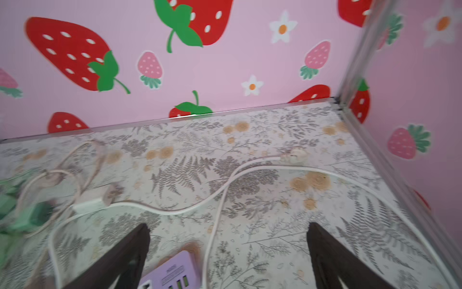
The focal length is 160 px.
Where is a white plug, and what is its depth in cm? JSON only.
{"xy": [95, 199], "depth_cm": 33.0}
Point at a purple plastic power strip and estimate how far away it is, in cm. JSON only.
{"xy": [177, 274], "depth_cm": 24.4}
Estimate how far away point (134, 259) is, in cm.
8.1
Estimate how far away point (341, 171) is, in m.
0.337
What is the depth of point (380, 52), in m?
0.376
